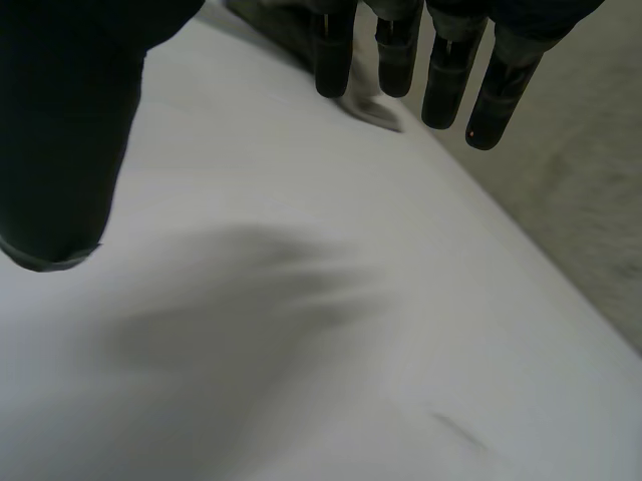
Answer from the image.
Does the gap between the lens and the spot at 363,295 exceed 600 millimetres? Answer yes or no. No
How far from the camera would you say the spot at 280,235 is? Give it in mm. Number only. 253
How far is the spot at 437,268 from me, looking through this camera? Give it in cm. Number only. 35
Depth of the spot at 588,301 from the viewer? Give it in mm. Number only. 604
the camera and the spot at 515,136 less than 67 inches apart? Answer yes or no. Yes
